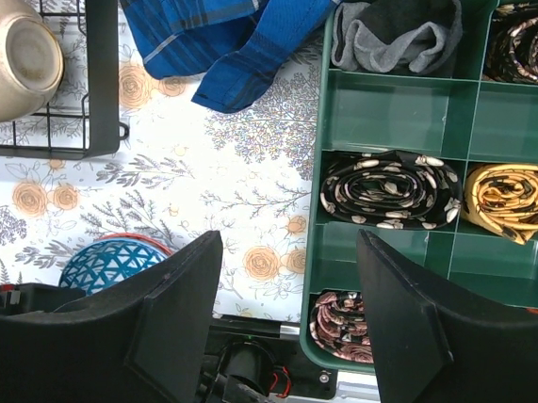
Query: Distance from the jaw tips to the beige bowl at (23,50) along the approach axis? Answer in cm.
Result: 18.4 centimeters
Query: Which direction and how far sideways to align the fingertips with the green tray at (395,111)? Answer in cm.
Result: 9.7 centimeters right
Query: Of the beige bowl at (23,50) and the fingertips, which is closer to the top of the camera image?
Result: the beige bowl at (23,50)
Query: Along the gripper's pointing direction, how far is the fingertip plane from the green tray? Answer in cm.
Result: 19.6 centimeters
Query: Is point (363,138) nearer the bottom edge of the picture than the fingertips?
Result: no
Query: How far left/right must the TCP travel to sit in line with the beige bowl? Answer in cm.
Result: 20.8 centimeters left
